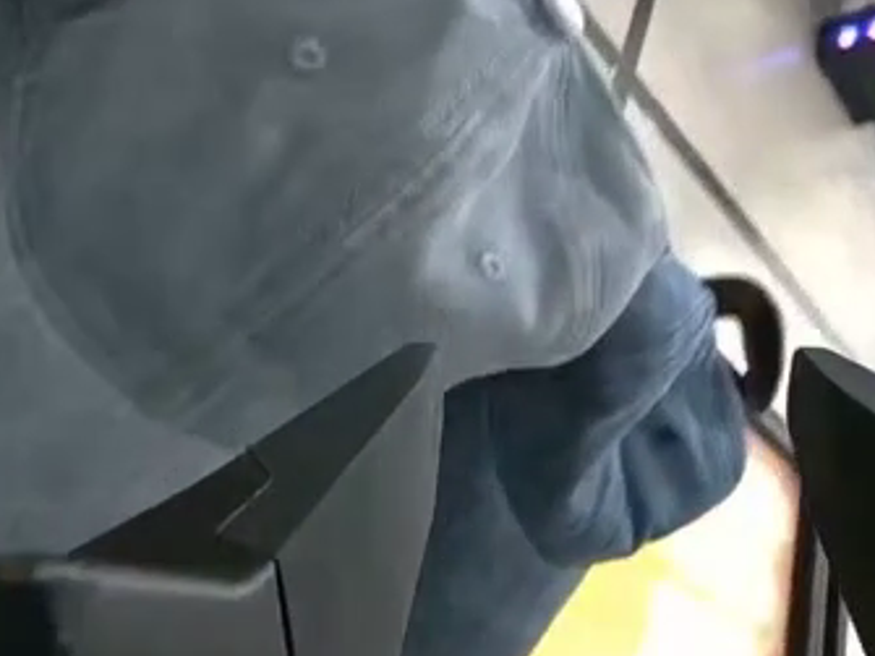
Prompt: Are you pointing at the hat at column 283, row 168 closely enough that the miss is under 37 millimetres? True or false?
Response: false

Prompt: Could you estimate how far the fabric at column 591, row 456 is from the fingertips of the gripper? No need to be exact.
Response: 23 centimetres

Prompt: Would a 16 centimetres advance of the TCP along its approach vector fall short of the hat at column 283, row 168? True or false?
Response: false

